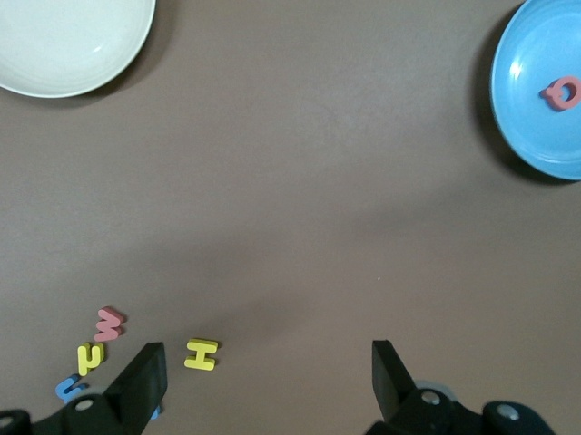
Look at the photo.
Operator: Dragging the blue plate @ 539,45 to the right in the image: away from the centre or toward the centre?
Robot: away from the centre
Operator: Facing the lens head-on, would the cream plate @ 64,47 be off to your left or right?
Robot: right
